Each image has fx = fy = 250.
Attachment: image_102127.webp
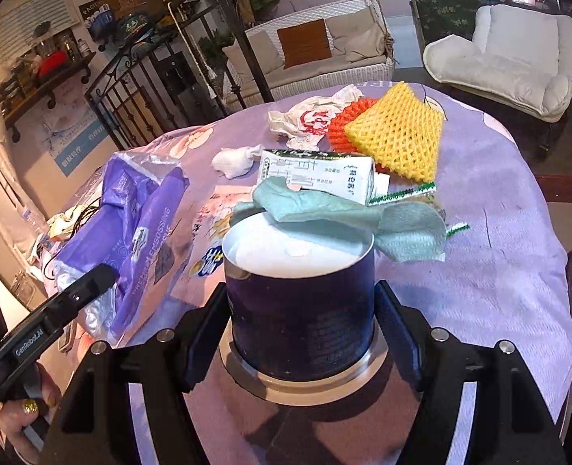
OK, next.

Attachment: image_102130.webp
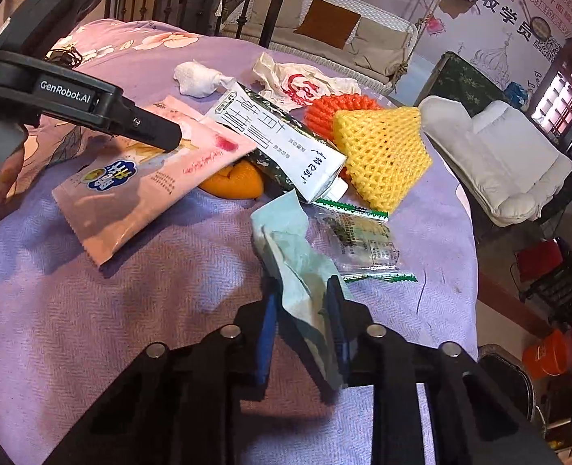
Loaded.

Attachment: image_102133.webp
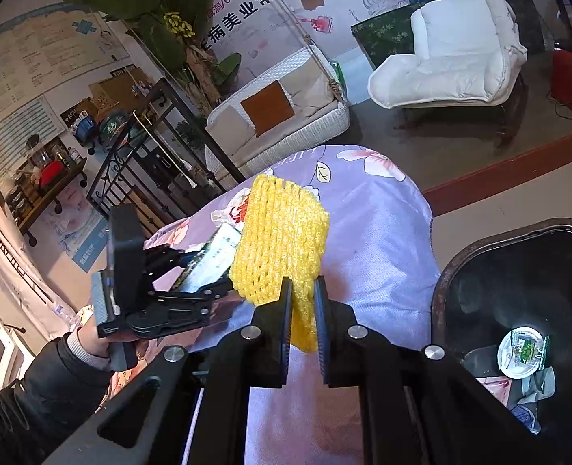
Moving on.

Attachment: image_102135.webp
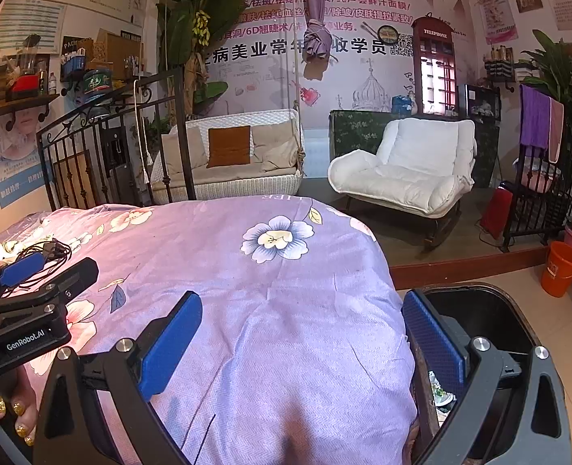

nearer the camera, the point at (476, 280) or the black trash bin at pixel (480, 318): the black trash bin at pixel (480, 318)
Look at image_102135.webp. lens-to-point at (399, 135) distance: 1716 mm
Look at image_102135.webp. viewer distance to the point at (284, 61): 2189 mm
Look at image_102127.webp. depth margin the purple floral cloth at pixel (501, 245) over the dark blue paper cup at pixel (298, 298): 48 mm
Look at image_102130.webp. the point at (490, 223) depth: 831 mm
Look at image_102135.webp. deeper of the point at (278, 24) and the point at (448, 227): the point at (278, 24)
